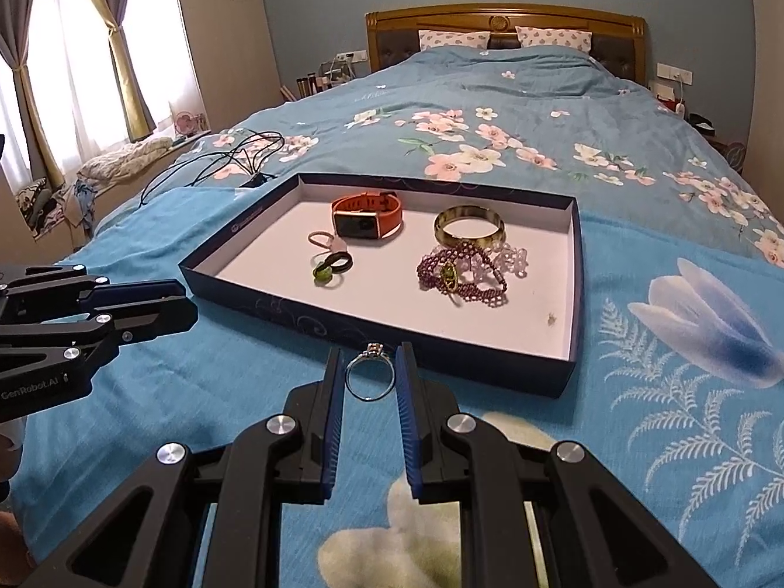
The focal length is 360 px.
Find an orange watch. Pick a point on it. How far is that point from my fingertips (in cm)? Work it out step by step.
Where the fingertips would meet: at (370, 368), depth ≈ 12.9 cm
Orange watch: at (366, 219), depth ≈ 30.7 cm
Forward = object depth − fingertip depth = 30.7 − 12.9 = 17.8 cm
Right of the fingertips ≈ -0.3 cm
Down from the fingertips ≈ -8.0 cm
Total distance = √(forward² + right² + down²) = √(17.8² + (-0.3)² + (-8.0)²) = 19.5 cm
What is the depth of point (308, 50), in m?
2.433
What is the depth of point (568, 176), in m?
0.541
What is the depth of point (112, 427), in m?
0.184
